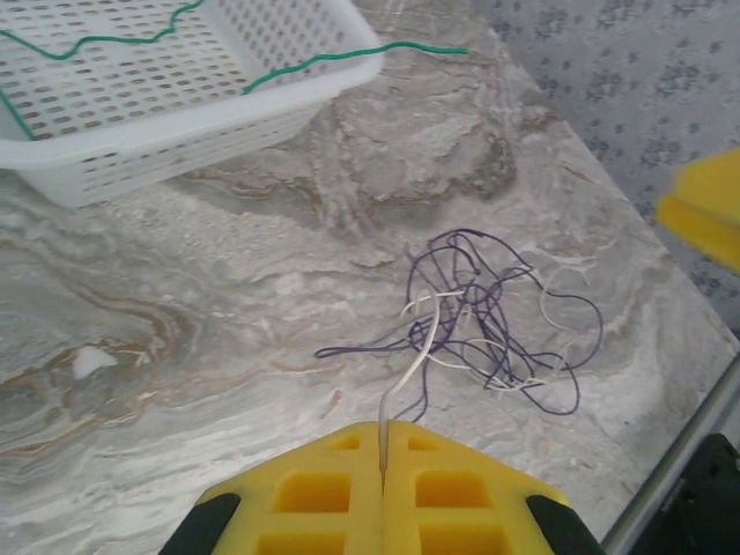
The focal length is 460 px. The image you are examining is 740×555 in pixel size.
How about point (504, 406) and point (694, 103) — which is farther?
point (694, 103)

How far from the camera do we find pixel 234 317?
1.012 ft

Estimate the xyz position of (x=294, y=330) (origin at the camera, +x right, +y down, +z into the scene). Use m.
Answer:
(-0.058, 0.037, 0.321)

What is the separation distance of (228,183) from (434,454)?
1.051ft

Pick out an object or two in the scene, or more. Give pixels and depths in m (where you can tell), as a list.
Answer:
- pale wire [415,363]
- white basket [174,139]: 0.232 m
- green cable [348,54]

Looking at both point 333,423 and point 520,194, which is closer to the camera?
point 333,423

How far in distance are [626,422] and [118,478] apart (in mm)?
398

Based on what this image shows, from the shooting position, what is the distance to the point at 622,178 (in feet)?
2.053

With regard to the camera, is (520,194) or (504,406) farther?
(520,194)

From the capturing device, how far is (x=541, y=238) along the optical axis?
0.465 meters

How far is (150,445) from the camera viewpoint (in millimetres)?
258

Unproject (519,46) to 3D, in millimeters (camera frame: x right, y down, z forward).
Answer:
(214, -343, 667)

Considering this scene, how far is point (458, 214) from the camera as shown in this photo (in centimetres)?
43.3

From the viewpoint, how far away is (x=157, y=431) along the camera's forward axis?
0.262 m

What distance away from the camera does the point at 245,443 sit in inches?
10.92

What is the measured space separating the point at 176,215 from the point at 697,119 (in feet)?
1.924

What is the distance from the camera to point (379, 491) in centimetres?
6.4

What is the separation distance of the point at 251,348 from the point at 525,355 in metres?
0.230
